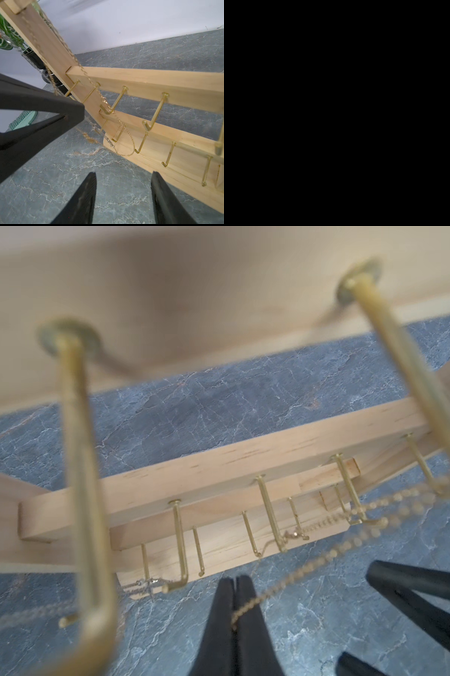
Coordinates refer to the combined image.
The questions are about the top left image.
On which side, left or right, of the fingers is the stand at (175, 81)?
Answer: right
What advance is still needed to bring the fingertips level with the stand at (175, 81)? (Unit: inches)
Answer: 1.0 inches
